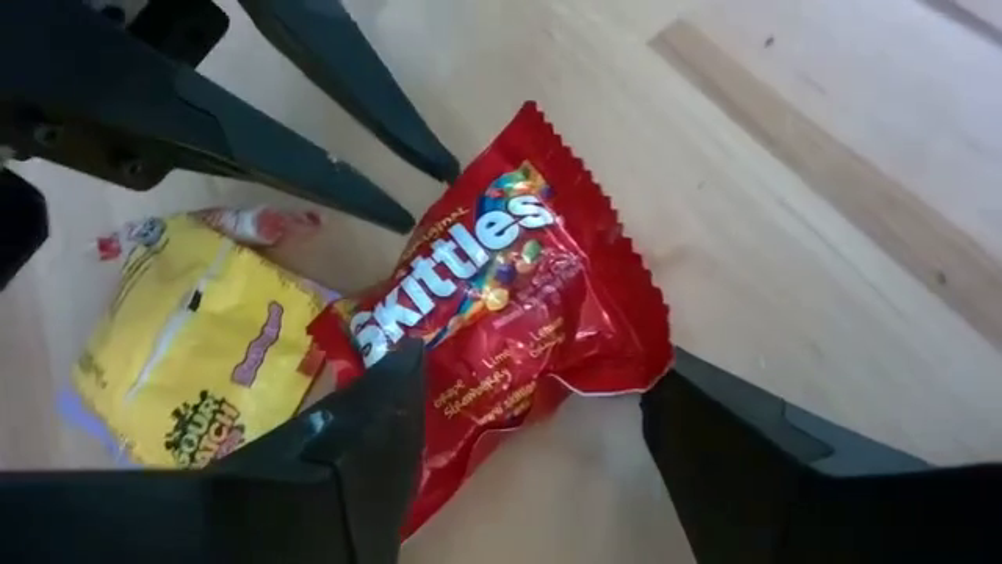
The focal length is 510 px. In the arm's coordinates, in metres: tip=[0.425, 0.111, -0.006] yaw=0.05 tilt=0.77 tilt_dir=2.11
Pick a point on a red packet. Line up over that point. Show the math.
Red packet: at (501, 306)
Where the gripper would land: (545, 367)
Gap right in the picture ≈ -0.005 m
Gap up in the picture ≈ 0.011 m
Picture right, in the arm's axes = (cos(yaw), sin(yaw)) = (cos(0.05), sin(0.05)) = (0.999, 0.050)
Picture up, in the arm's axes = (-sin(yaw), cos(yaw)) = (-0.050, 0.999)
Move = gap right · picture right + gap up · picture up = -0.005 · (0.999, 0.050) + 0.011 · (-0.050, 0.999) = (-0.006, 0.011) m
Target = tip + move = (0.425, 0.111) + (-0.006, 0.011) = (0.419, 0.122) m
Distance to move = √((-0.006)² + 0.011²) = 0.013 m
Lined up before moving (within 0.02 m)? 0.013 < 0.02, so yes
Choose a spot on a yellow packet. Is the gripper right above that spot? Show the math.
Yellow packet: at (198, 368)
Where the gripper would land: (545, 367)
Gap right in the picture ≈ -0.090 m
Gap up in the picture ≈ 0.003 m
Picture right, in the arm's axes = (cos(yaw), sin(yaw)) = (cos(0.05), sin(0.05)) = (0.999, 0.050)
Picture up, in the arm's axes = (-sin(yaw), cos(yaw)) = (-0.050, 0.999)
Move = gap right · picture right + gap up · picture up = -0.090 · (0.999, 0.050) + 0.003 · (-0.050, 0.999) = (-0.090, -0.002) m
Target = tip + move = (0.425, 0.111) + (-0.090, -0.002) = (0.335, 0.109) m
Distance to move = √((-0.090)² + (-0.002)²) = 0.090 m
Lined up (within 0.02 m)? 0.090 ≥ 0.02, so no
